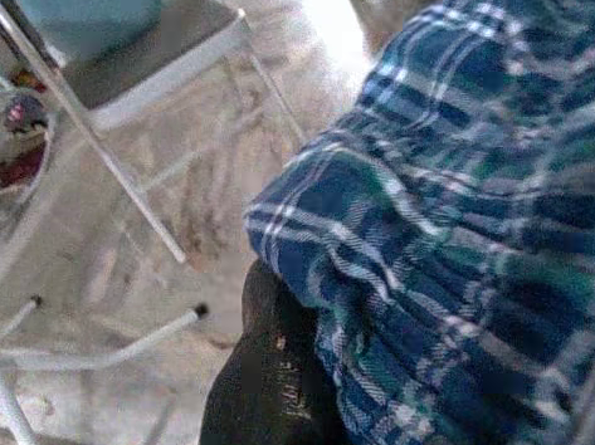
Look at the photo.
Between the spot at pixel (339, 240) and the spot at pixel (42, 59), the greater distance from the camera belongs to the spot at pixel (42, 59).
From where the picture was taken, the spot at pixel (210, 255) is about 44.6 inches away.
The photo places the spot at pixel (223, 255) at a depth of 44.2 inches.
